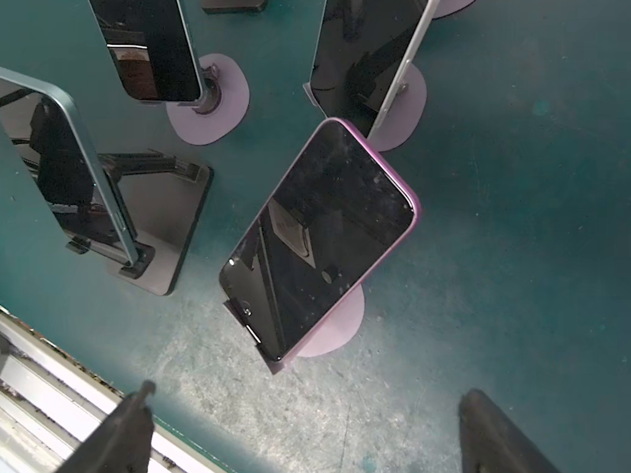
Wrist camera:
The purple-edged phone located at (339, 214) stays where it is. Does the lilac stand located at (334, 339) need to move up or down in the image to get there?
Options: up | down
up
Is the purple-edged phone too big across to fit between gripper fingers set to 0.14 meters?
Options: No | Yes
No
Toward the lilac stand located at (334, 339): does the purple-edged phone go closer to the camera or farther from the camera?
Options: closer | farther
farther
